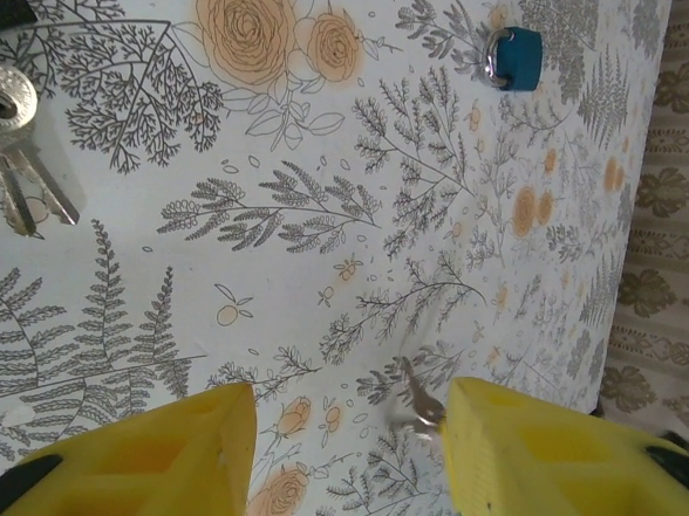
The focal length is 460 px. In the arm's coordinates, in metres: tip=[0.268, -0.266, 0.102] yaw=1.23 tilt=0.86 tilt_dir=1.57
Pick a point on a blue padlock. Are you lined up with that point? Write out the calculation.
Blue padlock: at (513, 57)
Where the gripper would land if lowered vertically: (160, 309)
Error right in the image ≈ 0.221 m
Error up in the image ≈ 0.103 m
Image right, in the arm's axes = (cos(yaw), sin(yaw)) = (cos(1.23), sin(1.23)) = (0.334, 0.942)
Image up, in the arm's axes = (-sin(yaw), cos(yaw)) = (-0.942, 0.334)
Move = error right × image right + error up × image up = 0.221 × (0.334, 0.942) + 0.103 × (-0.942, 0.334) = (-0.023, 0.243) m
Target = tip + move = (0.268, -0.266) + (-0.023, 0.243) = (0.245, -0.023) m
Length of the move = √((-0.023)² + 0.243²) = 0.244 m
Lined up (within 0.02 m)? 0.244 ≥ 0.02, so no
